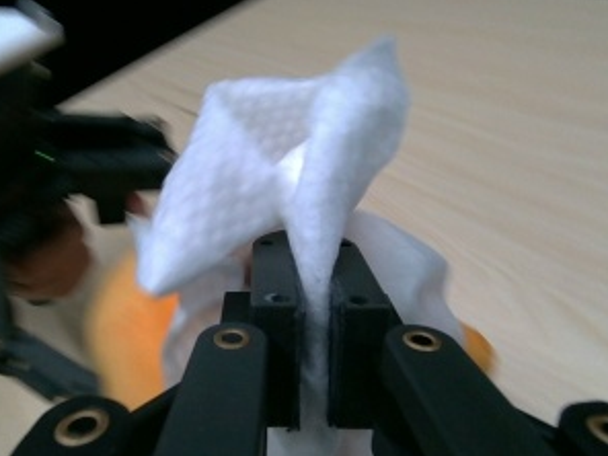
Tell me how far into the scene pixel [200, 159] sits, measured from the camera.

The depth is 9.6 cm.

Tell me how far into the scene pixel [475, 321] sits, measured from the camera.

The depth is 23.0 cm.

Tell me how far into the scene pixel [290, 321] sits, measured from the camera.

The depth is 7.4 cm.

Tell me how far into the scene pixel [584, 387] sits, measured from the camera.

The depth is 20.1 cm.

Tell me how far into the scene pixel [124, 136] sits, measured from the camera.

The depth is 19.9 cm.

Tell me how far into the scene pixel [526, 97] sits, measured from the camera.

The depth is 35.4 cm.

